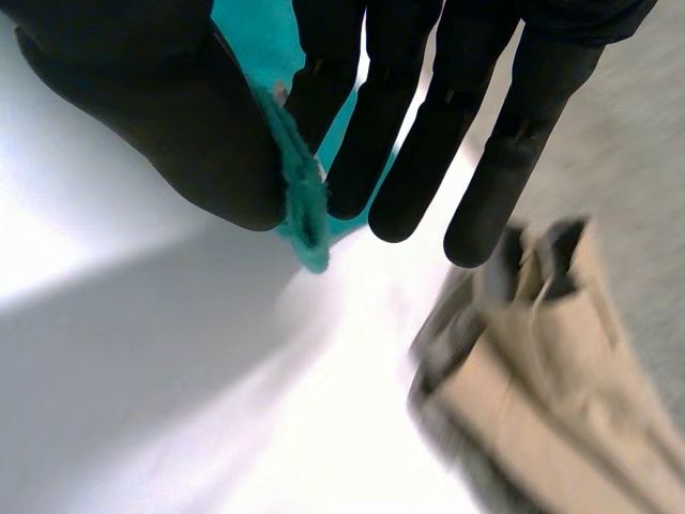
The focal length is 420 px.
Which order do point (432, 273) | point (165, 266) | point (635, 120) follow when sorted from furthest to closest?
point (635, 120) → point (432, 273) → point (165, 266)

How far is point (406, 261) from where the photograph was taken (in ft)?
1.269

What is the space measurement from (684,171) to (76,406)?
0.660 metres

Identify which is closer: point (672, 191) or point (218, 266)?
point (218, 266)

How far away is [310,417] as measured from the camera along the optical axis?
0.240 m

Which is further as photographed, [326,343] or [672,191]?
[672,191]

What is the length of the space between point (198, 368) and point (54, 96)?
0.164 m

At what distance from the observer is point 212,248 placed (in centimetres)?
24.7

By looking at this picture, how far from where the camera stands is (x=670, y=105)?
1.659 ft

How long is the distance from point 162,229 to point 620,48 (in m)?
0.577

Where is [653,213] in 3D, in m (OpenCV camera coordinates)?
(0.414, -0.052, 0.549)

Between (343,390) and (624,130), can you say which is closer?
(343,390)

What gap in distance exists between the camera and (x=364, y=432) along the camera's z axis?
0.261 m

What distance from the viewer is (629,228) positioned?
568mm

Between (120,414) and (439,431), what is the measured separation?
0.206 metres

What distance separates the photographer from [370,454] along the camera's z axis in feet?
0.841

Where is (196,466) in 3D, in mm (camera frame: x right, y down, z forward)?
(-64, 95, 188)

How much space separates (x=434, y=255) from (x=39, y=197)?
33.6 centimetres

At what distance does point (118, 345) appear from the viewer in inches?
7.43

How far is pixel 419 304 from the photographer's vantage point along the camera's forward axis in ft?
1.210

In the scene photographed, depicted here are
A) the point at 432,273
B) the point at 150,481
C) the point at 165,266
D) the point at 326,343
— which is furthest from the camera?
the point at 432,273

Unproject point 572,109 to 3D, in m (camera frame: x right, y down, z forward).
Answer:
(0.312, -0.192, 0.559)

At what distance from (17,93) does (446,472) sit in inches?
13.53
